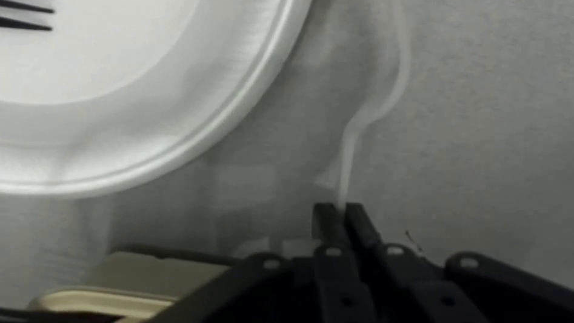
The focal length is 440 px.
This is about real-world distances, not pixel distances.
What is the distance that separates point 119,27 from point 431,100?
139 millimetres

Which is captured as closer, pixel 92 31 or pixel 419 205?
pixel 92 31

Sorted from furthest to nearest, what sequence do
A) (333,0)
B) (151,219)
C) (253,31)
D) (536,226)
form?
1. (536,226)
2. (151,219)
3. (333,0)
4. (253,31)

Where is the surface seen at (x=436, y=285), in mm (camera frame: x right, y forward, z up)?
(35, 106, -29)

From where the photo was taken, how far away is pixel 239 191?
223 mm

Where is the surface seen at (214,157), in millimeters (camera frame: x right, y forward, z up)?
(-35, 212, 2)

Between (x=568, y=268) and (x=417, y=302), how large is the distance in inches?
8.68

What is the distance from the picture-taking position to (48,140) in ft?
0.600

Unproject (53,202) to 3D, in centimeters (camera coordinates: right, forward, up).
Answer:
(-11.8, 21.6, -2.1)

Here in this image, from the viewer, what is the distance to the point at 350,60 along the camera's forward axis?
195mm

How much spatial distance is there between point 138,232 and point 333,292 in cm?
15.7

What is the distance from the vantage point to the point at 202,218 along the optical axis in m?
0.230

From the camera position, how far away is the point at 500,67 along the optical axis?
0.204m

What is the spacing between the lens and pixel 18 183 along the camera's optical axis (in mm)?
179

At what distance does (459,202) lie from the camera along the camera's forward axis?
0.239m

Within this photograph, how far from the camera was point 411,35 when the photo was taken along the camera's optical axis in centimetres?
19.2

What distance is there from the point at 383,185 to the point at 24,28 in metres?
0.175

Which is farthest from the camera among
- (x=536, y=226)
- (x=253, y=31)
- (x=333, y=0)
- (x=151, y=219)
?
(x=536, y=226)

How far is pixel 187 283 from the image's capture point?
19.1cm

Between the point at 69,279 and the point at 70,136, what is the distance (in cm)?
10.3

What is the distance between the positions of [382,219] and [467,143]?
2.22 inches

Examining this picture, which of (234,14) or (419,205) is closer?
(234,14)

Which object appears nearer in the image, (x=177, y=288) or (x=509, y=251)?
(x=177, y=288)
